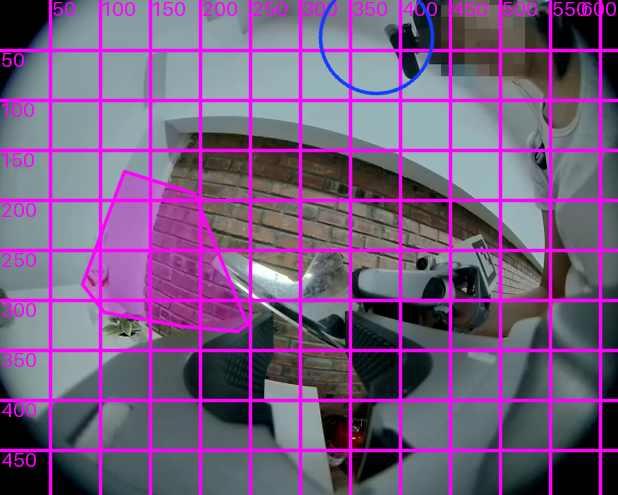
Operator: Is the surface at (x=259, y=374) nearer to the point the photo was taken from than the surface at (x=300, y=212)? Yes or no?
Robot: Yes.
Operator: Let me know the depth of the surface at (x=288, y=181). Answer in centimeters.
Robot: 49.6
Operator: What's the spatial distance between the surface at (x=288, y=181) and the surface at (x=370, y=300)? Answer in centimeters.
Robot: 48.3
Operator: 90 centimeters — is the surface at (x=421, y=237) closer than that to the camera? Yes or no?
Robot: Yes.
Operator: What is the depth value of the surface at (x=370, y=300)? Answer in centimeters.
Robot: 12.1
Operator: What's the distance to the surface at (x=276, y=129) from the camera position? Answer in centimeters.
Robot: 39.7
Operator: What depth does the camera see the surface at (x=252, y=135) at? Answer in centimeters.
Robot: 43.8
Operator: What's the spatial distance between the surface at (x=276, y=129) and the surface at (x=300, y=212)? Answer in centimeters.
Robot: 28.8
